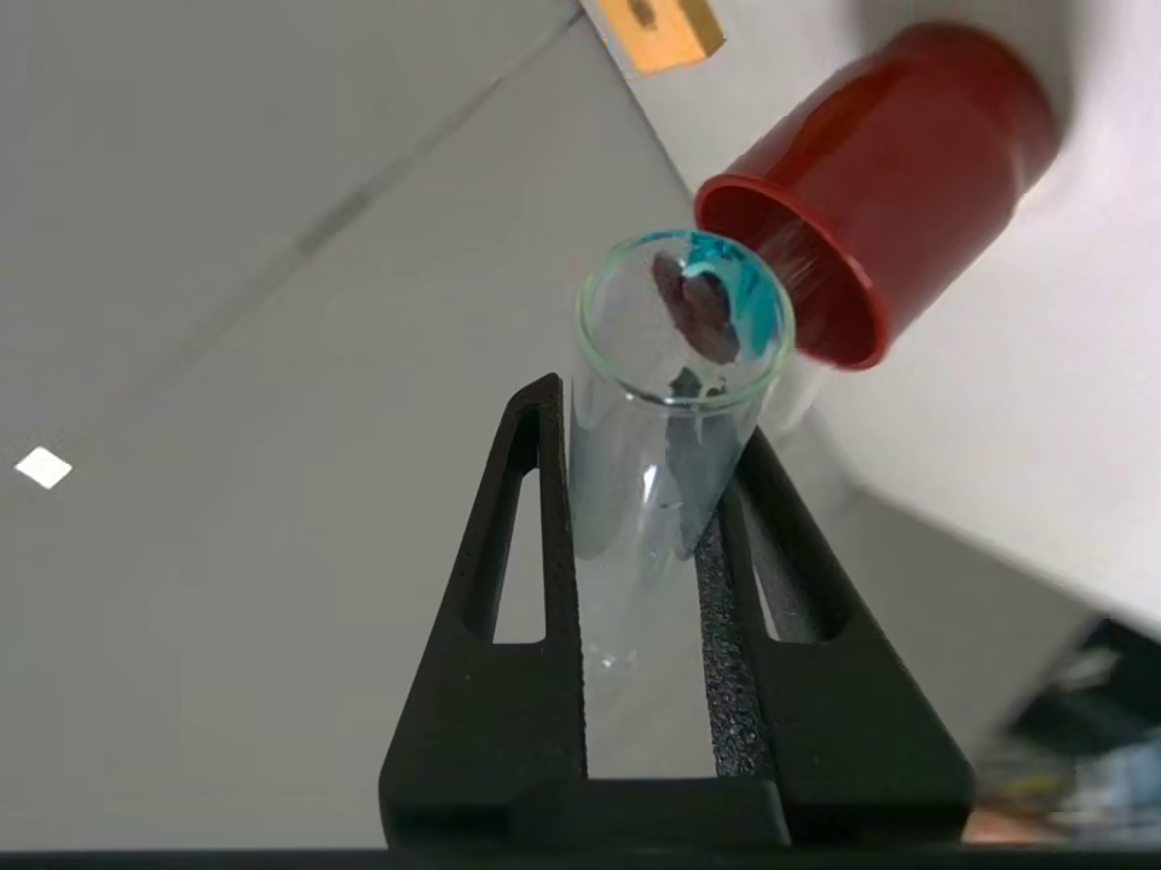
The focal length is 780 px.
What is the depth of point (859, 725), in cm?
7.1
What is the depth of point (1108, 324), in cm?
29.1
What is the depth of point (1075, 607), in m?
0.859
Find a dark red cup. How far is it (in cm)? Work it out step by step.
Position in the image: (872, 195)
Edges: (815, 90), (964, 269)
Size in pixels = √((964 - 815)² + (269 - 90)²) = 233 px
Physical size ≈ 7.3 cm
Depth = focal length × physical size / size in pixels = 780 × 7.3 / 233 = 24.4 cm
